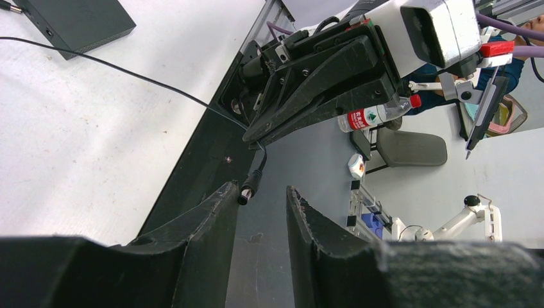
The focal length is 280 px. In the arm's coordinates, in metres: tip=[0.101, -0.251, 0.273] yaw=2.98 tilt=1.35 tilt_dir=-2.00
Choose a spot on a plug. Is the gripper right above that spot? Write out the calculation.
Plug: at (244, 198)
Spot straight below the gripper: (91, 222)
Error right in the picture ≈ -0.004 m
Error up in the picture ≈ -0.005 m, after correcting for the viewing angle (in raw pixels, the point is above the landing spot)
Picture right, in the arm's axes = (cos(yaw), sin(yaw)) = (cos(2.98), sin(2.98)) = (-0.987, 0.161)
Picture up, in the arm's axes = (-sin(yaw), cos(yaw)) = (-0.161, -0.987)
Move = error right * picture right + error up * picture up = -0.004 * (-0.987, 0.161) + (-0.005) * (-0.161, -0.987) = (0.005, 0.004) m
Target = tip + move = (0.101, -0.251) + (0.005, 0.004) = (0.106, -0.247) m
Distance to move = sqrt(0.005^2 + 0.004^2) = 0.006 m
Lined up (within 0.02 m)? 0.006 < 0.02, so yes
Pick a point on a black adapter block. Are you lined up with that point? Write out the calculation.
Black adapter block: at (80, 24)
Spot straight below the gripper: (91, 222)
Error right in the picture ≈ -0.065 m
Error up in the picture ≈ 0.221 m
Picture right, in the arm's axes = (cos(yaw), sin(yaw)) = (cos(2.98), sin(2.98)) = (-0.987, 0.161)
Picture up, in the arm's axes = (-sin(yaw), cos(yaw)) = (-0.161, -0.987)
Move = error right * picture right + error up * picture up = -0.065 * (-0.987, 0.161) + 0.221 * (-0.161, -0.987) = (0.029, -0.229) m
Target = tip + move = (0.101, -0.251) + (0.029, -0.229) = (0.130, -0.480) m
Distance to move = sqrt(0.029^2 + (-0.229)^2) = 0.231 m
Lined up (within 0.02 m)? 0.231 >= 0.02, so no
